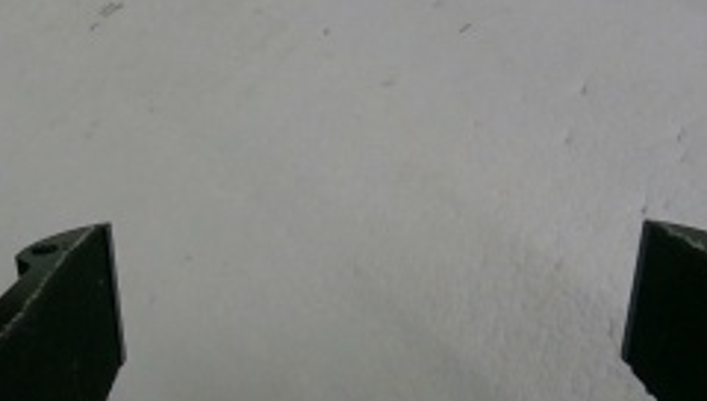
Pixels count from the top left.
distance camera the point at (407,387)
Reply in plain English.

14.0 cm.

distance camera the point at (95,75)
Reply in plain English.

20.6 cm.

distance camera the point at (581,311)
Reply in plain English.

14.8 cm.

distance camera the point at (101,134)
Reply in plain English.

19.0 cm.

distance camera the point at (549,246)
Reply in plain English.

15.9 cm.

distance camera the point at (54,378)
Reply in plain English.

7.6 cm.

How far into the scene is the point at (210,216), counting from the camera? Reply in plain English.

16.8 cm, roughly.

